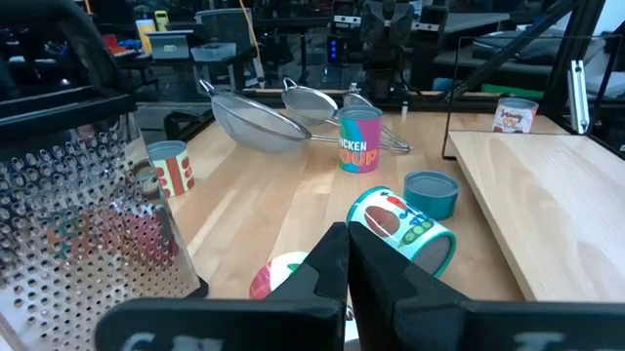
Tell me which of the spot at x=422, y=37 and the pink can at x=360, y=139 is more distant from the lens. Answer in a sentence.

It's the spot at x=422, y=37.

